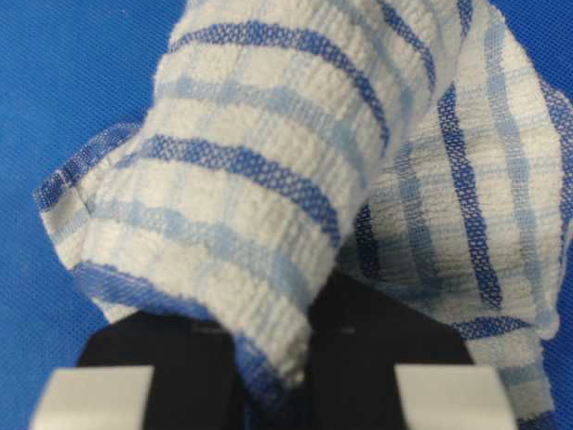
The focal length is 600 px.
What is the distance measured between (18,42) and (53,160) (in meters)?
0.042

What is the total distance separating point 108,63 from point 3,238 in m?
0.062

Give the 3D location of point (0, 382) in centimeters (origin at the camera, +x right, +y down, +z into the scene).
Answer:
(-8.1, 4.8, 17.0)

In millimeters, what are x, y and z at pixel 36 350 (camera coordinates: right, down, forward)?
(-71, 39, 171)

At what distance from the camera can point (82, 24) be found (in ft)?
0.633

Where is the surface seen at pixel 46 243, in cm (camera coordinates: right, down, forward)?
(-7.1, 0.8, 17.7)

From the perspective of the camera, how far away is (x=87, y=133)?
184mm

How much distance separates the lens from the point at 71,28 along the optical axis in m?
0.193

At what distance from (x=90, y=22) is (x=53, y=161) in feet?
0.154

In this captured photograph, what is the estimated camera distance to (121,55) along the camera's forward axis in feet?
0.621

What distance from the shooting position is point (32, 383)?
0.558 feet

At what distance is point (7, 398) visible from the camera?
6.66 inches

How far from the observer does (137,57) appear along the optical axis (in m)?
0.189

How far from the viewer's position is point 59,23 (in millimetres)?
193

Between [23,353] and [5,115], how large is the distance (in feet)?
0.240

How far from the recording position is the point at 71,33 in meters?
0.192

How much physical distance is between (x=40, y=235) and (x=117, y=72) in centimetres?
5.5

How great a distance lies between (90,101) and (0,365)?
0.082m
